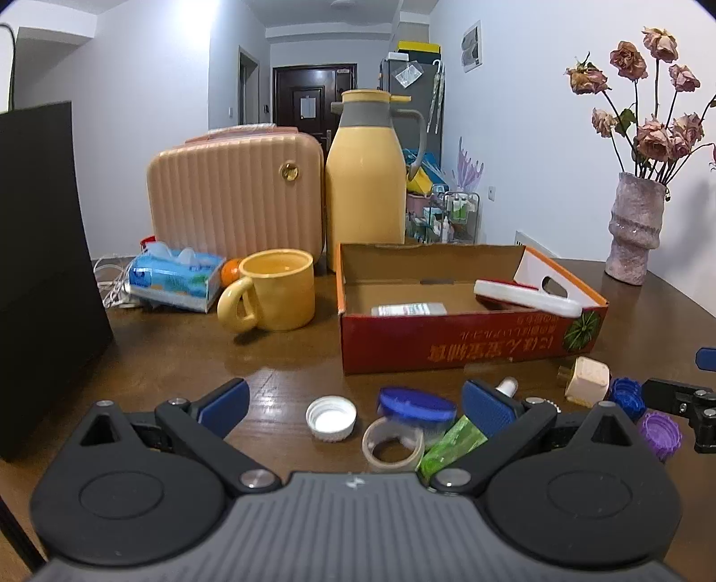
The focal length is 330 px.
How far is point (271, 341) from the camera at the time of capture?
0.389 metres

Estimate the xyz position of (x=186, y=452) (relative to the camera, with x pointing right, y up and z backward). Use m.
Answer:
(-0.043, -0.039, -0.070)

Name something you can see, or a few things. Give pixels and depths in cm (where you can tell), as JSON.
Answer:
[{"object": "clear tape ring", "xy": [393, 444]}, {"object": "purple cap", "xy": [660, 430]}, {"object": "table", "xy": [179, 354], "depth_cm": 35.7}]

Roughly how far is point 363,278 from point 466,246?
0.573 ft

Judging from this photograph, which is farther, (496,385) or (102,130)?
(102,130)

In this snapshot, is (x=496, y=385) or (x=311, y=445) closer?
(x=311, y=445)

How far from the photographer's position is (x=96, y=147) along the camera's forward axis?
7.054ft

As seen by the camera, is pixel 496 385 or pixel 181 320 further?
pixel 181 320

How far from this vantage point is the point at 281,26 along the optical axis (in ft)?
10.837

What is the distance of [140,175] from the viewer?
232.8cm

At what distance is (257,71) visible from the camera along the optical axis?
10.884 feet

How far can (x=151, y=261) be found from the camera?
0.422 m

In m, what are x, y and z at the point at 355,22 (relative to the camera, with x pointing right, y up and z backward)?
(-0.017, 3.621, -3.270)

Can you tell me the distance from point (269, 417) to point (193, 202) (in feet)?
1.252

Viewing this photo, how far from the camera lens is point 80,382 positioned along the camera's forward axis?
11.34 inches

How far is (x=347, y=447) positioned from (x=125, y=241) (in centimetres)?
325.1

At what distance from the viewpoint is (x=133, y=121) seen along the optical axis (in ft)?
6.908

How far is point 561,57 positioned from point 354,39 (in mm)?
3819
